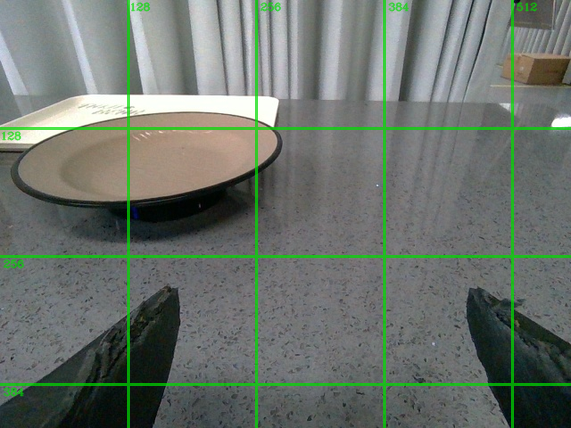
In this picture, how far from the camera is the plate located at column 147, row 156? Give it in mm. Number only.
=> 384
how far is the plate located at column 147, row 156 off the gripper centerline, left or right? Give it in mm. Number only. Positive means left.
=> +159
